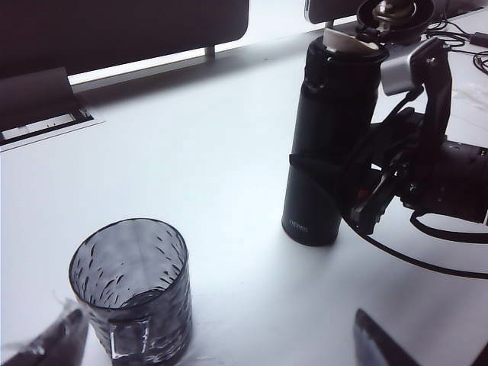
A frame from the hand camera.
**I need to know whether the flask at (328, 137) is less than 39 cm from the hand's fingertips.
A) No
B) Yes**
B)

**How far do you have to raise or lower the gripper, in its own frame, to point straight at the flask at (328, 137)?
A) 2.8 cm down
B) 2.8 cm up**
A)

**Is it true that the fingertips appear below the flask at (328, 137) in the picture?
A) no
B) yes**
B)

